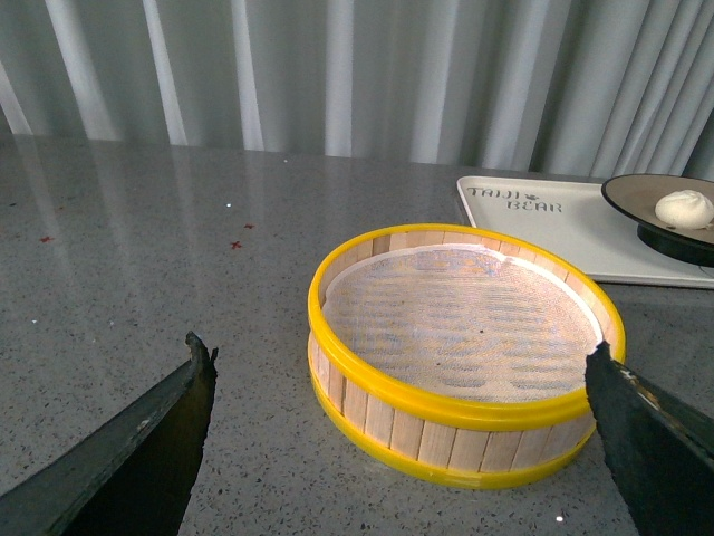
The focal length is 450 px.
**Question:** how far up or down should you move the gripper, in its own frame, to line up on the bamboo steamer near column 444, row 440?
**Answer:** It's 13.4 cm down in the gripper's frame.

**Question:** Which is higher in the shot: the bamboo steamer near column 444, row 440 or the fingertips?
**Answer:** The fingertips are higher in the shot.

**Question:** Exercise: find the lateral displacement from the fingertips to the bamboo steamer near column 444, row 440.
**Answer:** Looks like 4.0 cm to the right.

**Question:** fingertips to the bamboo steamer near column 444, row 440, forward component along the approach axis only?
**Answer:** 9.0 cm.

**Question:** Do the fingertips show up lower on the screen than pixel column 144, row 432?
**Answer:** No.

